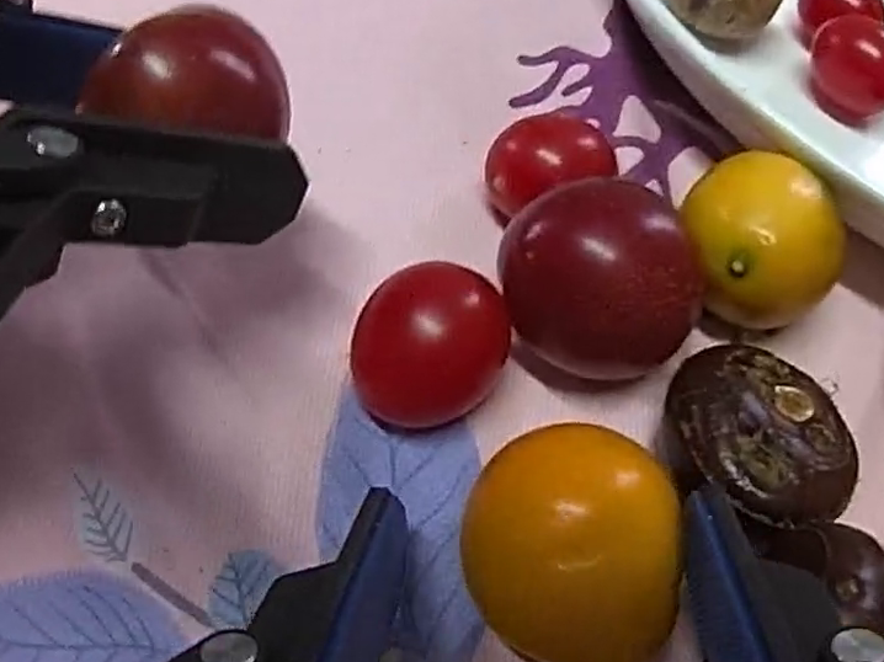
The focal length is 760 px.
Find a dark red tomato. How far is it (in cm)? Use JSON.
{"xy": [431, 336], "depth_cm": 13.3}
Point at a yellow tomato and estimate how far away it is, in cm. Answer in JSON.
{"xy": [568, 519], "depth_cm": 11.0}
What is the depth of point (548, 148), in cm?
16.6
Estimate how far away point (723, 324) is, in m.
0.171
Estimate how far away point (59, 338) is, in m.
0.142
